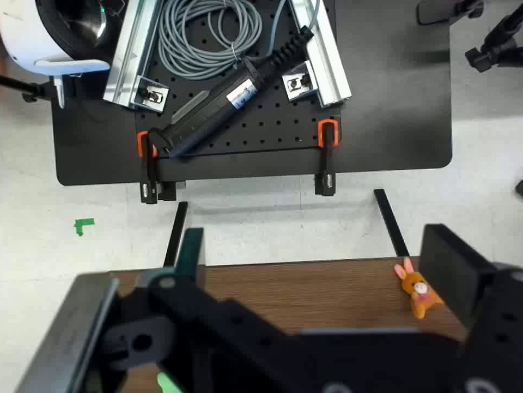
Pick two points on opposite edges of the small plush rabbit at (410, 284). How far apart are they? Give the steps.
Actual size ≈ 8.4 cm
Endpoints: (396, 264), (428, 308)
Apparent size = √((428 - 396)² + (308 - 264)²) = 54 px
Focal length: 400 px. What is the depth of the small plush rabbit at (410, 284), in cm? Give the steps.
Depth = focal length × actual size / apparent size = 400 × 8.4 / 54 = 62.2 cm
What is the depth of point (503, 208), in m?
1.36
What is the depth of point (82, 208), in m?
1.45
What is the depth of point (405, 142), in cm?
63.1
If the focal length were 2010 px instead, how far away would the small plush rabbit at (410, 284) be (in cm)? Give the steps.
Depth = focal length × actual size / apparent size = 2010 × 8.4 / 54 = 312.7 cm
